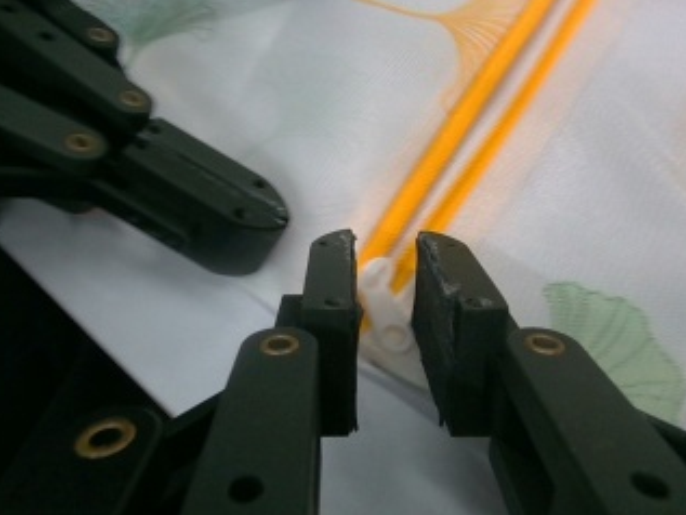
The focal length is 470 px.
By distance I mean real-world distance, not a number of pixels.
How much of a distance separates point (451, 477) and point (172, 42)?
0.172 m

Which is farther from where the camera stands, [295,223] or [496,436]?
[295,223]

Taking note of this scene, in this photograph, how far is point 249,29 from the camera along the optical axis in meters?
0.168

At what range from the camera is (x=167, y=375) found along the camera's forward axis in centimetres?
12.3

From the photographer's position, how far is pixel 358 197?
12.7 centimetres

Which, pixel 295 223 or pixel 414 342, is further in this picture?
pixel 295 223

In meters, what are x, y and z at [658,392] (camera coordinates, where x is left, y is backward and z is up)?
(-0.063, -0.091, -0.027)

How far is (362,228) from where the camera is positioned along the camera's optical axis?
123 millimetres

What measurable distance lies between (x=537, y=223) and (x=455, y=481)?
0.061m

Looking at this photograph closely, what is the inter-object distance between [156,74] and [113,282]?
0.080 meters

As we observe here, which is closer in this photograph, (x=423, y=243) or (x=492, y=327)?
(x=492, y=327)

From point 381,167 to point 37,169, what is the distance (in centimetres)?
7.9

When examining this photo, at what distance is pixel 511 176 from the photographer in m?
0.118

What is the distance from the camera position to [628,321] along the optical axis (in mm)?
98

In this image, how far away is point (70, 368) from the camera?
0.210m

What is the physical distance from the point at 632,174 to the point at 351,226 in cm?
7.0

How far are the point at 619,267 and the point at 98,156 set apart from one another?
0.112 meters

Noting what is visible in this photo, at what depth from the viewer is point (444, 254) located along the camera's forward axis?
84 mm

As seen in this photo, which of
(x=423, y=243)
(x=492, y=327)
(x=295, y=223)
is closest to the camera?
(x=492, y=327)

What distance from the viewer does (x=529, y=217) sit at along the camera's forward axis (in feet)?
0.370

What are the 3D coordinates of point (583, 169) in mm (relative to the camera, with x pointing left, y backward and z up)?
(-59, -114, 22)

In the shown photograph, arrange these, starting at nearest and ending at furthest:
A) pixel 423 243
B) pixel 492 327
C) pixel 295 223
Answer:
1. pixel 492 327
2. pixel 423 243
3. pixel 295 223

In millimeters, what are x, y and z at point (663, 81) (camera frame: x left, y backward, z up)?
(-82, -117, 45)
